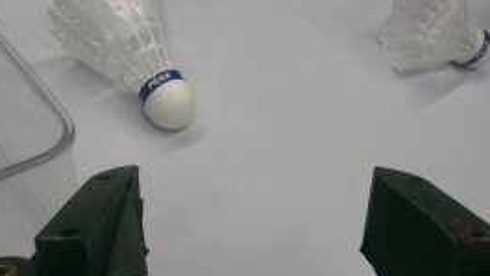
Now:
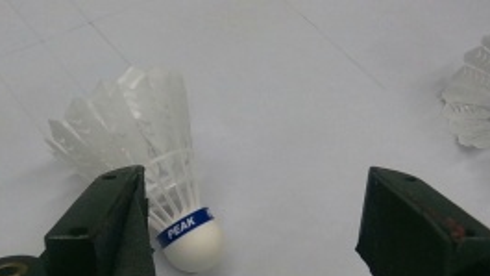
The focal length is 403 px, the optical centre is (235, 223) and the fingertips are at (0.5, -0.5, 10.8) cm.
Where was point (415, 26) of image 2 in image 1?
out of view
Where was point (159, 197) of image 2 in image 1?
[139, 57]
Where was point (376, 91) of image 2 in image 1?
[323, 35]
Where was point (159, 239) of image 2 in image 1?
[142, 93]
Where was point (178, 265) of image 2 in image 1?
[156, 120]
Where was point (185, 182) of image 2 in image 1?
[161, 48]
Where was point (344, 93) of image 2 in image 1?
[297, 34]
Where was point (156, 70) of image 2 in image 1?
out of view
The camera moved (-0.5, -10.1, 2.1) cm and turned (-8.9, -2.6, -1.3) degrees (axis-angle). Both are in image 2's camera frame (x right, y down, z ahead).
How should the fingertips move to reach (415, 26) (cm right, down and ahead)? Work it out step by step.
In image 1: out of view, so can't triangulate
Depth ≈ 28.2 cm
Right of the camera ≈ 12.7 cm
Down from the camera ≈ -13.9 cm
Offset = (right, down, depth) - fingertips = (12.7, -13.9, 28.2) - (0.5, -0.5, 10.8) = (12.2, -13.4, 17.4) cm
Between the fingers? no
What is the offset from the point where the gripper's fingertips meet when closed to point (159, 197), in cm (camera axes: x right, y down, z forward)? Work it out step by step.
In image 1: (139, 57)
Lens distortion: small
Without the rotation = (139, 57) rotated by (8.9, 2.6, 1.3) degrees = (156, -22)
Shift in y = -22 - 197 = -219 px
Pixels from centre = -22 - 223 = -245 px
Depth = (focal length × move down - pixels from centre × move ahead) / shift = (403 × (-10.1) - (-245) × 2.1) / (-219) = (-4070.3 - (-514.5)) / (-219) = -3555.8 / (-219) = 16.2 cm
Right of the camera = (x - centre x) × depth / focal length = (159 - 235) × 16.2 / 403 = -3.1 cm
Down from the camera = (y - centre y) × depth / focal length = (197 - 223) × 16.2 / 403 = -1.0 cm
Offset = (right, down, depth) - fingertips = (-3.1, -1.0, 16.2) - (0.5, -0.5, 10.8) = (-3.6, -0.5, 5.4) cm
Between the fingers? no
